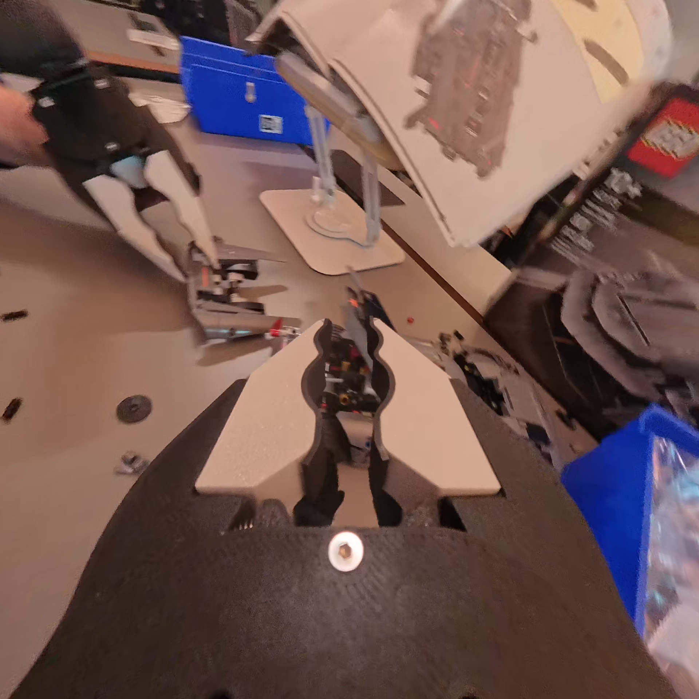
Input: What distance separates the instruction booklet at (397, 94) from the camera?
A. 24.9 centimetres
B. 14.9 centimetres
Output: A.
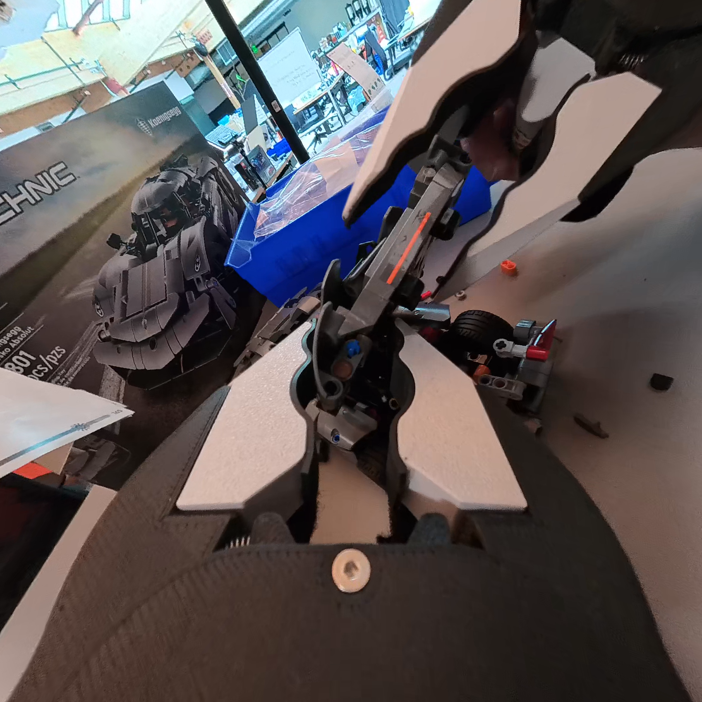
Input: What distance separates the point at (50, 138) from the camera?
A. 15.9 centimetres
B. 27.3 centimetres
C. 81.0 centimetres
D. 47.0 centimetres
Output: B.
